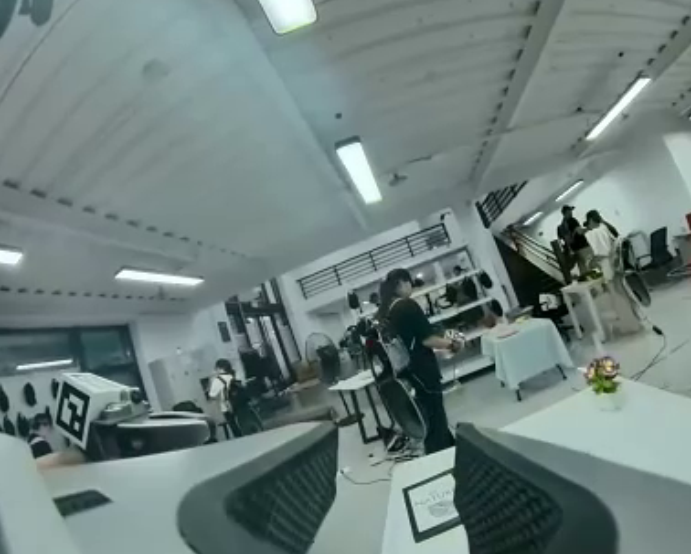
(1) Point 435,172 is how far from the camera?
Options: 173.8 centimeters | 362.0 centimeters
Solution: 362.0 centimeters
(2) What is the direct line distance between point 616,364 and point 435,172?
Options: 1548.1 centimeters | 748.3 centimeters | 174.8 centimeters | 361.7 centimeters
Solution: 361.7 centimeters
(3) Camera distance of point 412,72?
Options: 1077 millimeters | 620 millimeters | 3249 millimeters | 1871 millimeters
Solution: 1871 millimeters
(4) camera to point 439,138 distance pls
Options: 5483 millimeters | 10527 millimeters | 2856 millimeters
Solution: 2856 millimeters
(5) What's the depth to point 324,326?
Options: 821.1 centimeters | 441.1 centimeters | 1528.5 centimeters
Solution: 441.1 centimeters
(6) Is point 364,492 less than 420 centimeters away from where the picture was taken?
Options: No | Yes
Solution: Yes
